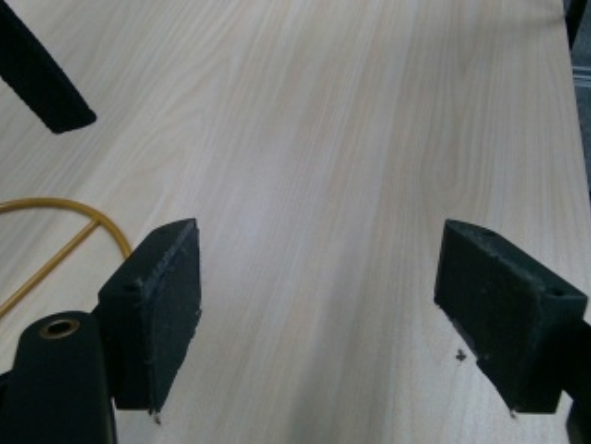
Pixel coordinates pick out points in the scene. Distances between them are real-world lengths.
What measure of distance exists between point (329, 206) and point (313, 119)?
70 mm

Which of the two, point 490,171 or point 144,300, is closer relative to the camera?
point 144,300

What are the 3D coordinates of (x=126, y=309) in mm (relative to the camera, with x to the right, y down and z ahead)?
(-29, 15, 69)

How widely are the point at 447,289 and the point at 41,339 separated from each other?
8.9 centimetres

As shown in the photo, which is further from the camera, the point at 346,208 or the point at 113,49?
the point at 113,49

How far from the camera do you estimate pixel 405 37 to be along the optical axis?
0.30 m

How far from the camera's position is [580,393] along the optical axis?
0.227 ft

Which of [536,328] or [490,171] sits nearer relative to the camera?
[536,328]

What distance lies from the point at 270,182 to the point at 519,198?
0.446 feet

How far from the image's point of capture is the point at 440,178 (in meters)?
0.23

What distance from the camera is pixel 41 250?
0.721ft

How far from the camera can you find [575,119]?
0.801 ft

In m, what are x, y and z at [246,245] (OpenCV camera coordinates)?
(-0.026, 0.012, 0.212)

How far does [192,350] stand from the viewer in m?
0.18

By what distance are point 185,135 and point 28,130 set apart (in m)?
0.12

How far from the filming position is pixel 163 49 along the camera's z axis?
12.50 inches

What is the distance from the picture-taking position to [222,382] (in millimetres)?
175
